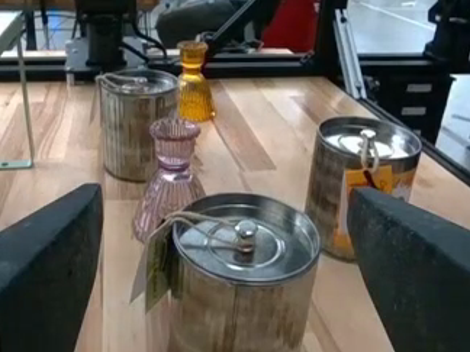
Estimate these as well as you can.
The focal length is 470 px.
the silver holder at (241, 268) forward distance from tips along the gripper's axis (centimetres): 10.0
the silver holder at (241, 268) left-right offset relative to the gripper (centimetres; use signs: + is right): 1.7
